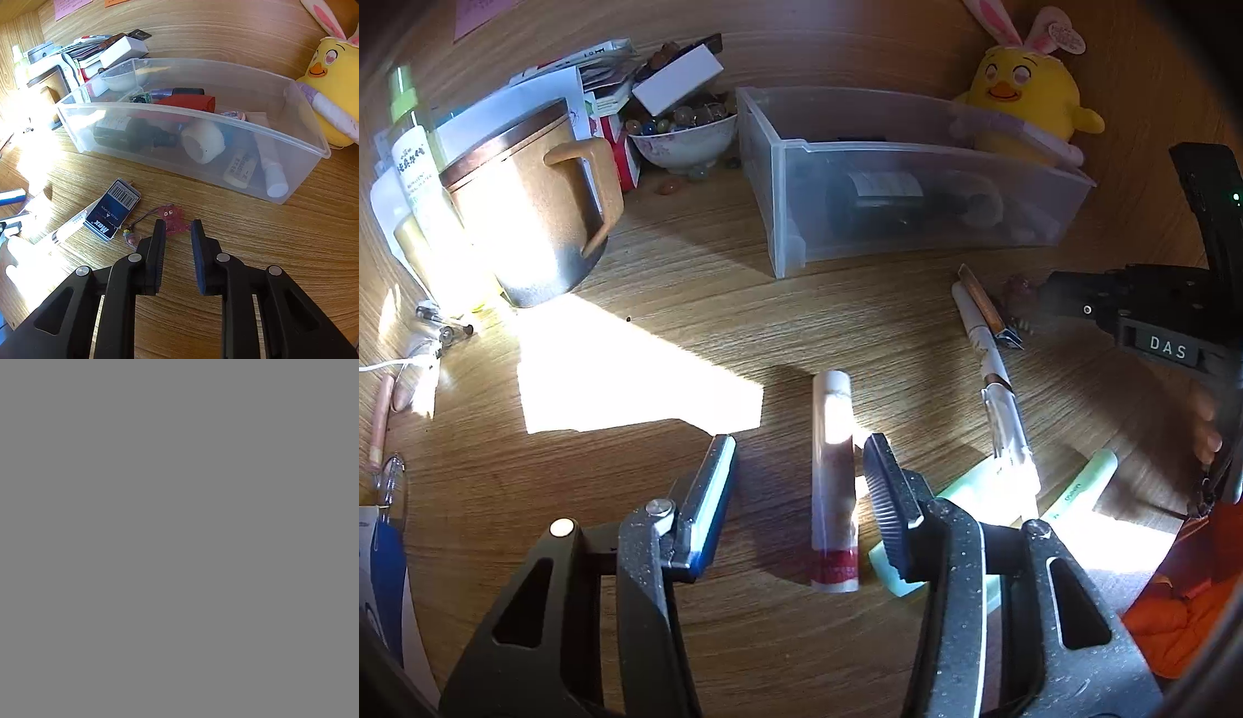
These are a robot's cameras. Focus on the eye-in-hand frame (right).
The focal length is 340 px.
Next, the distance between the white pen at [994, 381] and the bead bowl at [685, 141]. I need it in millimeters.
~267 mm
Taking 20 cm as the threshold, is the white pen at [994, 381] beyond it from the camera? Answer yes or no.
no
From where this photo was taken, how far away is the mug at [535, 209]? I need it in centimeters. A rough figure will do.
~13 cm
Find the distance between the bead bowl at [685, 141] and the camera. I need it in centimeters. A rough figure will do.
~22 cm
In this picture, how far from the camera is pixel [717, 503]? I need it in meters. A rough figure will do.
~0.08 m
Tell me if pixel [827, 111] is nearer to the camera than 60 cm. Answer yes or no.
yes
